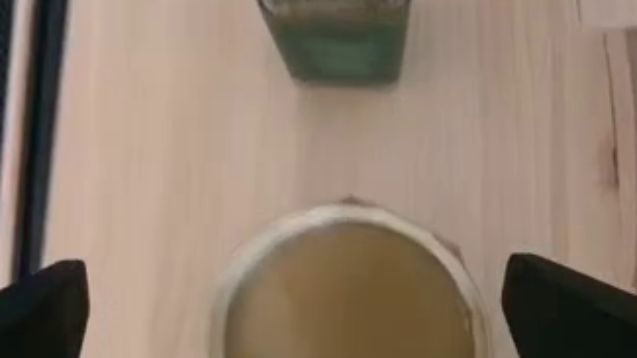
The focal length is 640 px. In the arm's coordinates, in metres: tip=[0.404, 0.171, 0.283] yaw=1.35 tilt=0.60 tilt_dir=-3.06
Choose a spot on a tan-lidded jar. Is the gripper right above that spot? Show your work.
Tan-lidded jar: at (347, 337)
Spot straight below the gripper: (319, 291)
Offset right in the picture ≈ 0.005 m
Offset up in the picture ≈ -0.010 m
Picture right, in the arm's axes = (cos(yaw), sin(yaw)) = (cos(1.35), sin(1.35)) = (0.219, 0.976)
Picture up, in the arm's axes = (-sin(yaw), cos(yaw)) = (-0.976, 0.219)
Move = offset right × picture right + offset up × picture up = 0.005 × (0.219, 0.976) + (-0.010) × (-0.976, 0.219) = (0.011, 0.003) m
Target = tip + move = (0.404, 0.171) + (0.011, 0.003) = (0.415, 0.174) m
Length of the move = √(0.011² + 0.003²) = 0.011 m
Lined up (within 0.02 m)? 0.011 < 0.02, so yes
